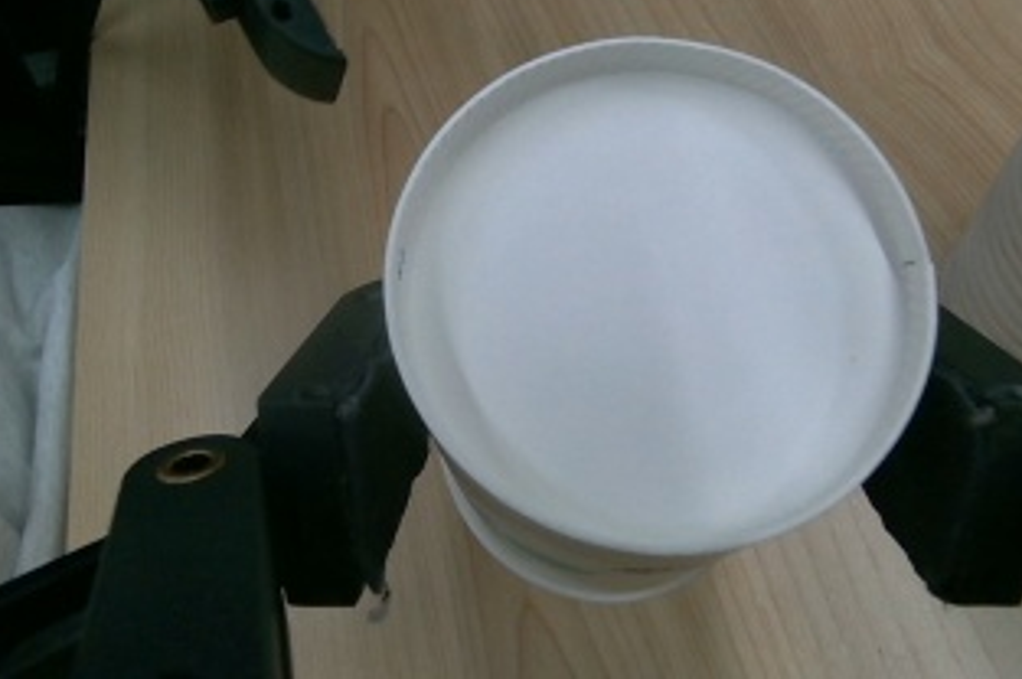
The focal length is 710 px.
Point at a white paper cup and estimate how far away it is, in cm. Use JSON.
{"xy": [661, 285], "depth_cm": 7.9}
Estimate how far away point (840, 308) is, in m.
0.08
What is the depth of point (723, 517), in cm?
7.1
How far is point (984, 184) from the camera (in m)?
0.22
